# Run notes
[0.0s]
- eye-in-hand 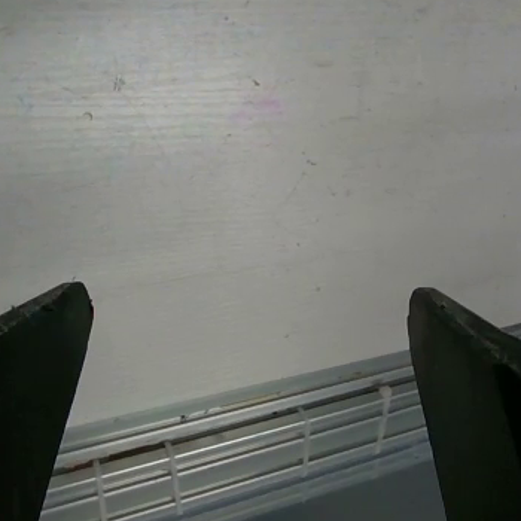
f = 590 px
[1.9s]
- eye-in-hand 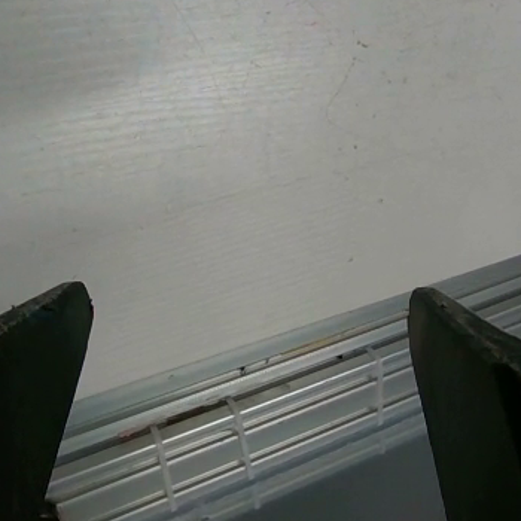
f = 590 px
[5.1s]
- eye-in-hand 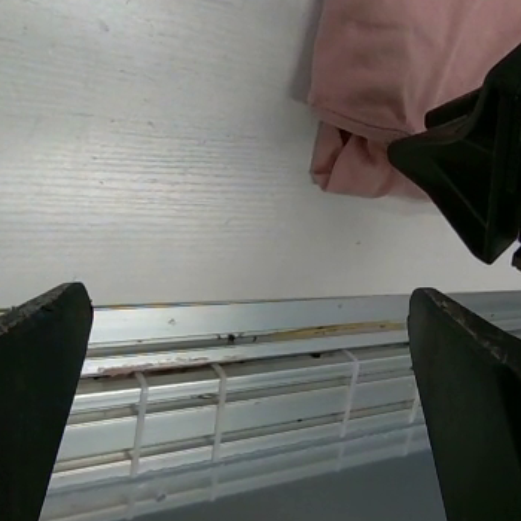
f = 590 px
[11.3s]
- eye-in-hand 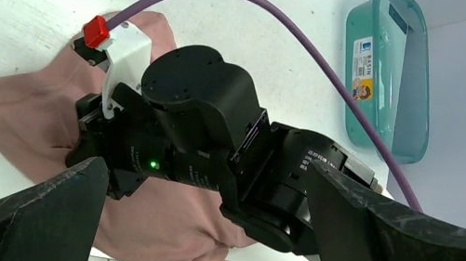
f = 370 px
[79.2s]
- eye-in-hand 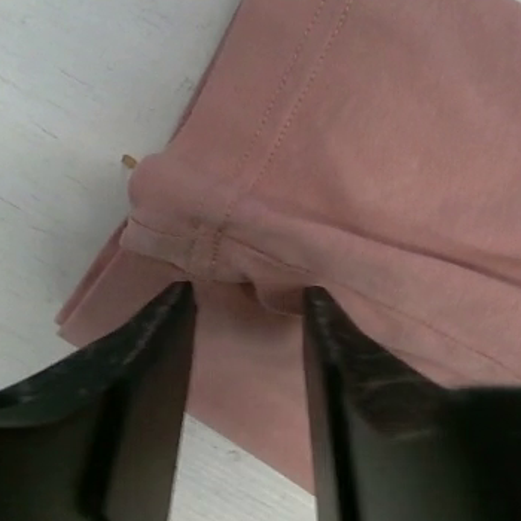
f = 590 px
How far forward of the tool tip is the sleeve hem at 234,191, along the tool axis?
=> 0.034 m more.
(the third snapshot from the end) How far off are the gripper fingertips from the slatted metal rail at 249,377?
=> Approximately 0.223 m.
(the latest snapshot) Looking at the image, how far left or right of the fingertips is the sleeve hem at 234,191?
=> I'd say 0.004 m left.
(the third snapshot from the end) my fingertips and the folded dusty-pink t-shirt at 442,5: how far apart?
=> Something like 0.230 m.
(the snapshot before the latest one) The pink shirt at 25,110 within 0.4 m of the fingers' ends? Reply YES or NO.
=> YES
